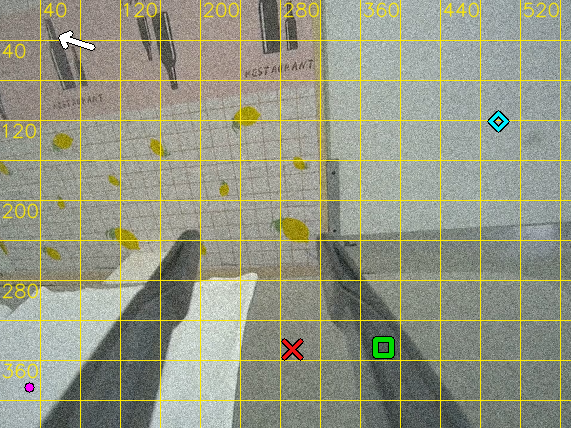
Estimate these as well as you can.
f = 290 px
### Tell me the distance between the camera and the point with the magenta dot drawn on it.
27 cm.

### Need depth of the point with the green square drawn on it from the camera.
7 cm.

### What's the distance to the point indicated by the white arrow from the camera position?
72 cm.

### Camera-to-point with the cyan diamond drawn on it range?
96 cm.

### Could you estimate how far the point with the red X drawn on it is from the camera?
31 cm.

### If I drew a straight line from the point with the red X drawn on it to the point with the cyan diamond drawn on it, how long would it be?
100 cm.

